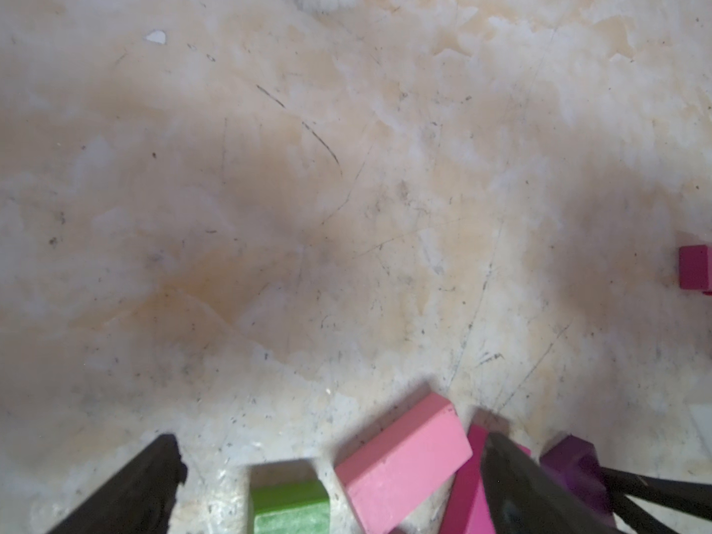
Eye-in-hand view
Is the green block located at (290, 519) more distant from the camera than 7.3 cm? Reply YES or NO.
YES

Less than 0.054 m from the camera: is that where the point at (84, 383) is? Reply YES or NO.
NO

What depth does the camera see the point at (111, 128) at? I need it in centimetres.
11.7 cm from the camera.

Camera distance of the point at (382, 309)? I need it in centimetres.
Estimated at 16.4 cm.

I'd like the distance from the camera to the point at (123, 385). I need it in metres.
Its depth is about 0.117 m.

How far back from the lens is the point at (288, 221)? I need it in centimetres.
It's 14.5 cm away.

